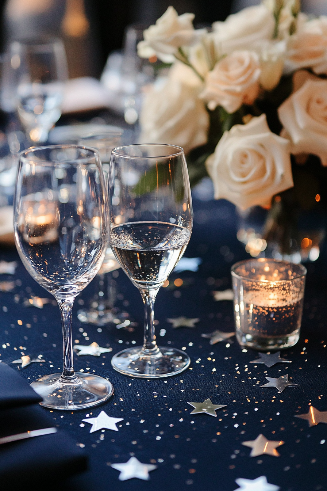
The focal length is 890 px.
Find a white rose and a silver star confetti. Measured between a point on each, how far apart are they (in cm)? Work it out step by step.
White rose: pixel (250, 164), depth ≈ 82.6 cm
Silver star confetti: pixel (134, 469), depth ≈ 59.3 cm
Gap across the image ≈ 24.4 cm
Depth gap = 82.6 - 59.3 = 23.3 cm
Straight-line distance = sqrt(gap across the image^2 + depth gap^2) = sqrt(24.4^2 + 23.3^2) = 33.7 cm
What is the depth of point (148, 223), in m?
0.711
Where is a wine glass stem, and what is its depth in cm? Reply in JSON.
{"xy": [68, 341], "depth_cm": 68.6}
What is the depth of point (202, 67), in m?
0.909
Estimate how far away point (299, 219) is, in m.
0.915
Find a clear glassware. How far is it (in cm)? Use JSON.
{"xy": [62, 249], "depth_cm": 64.4}
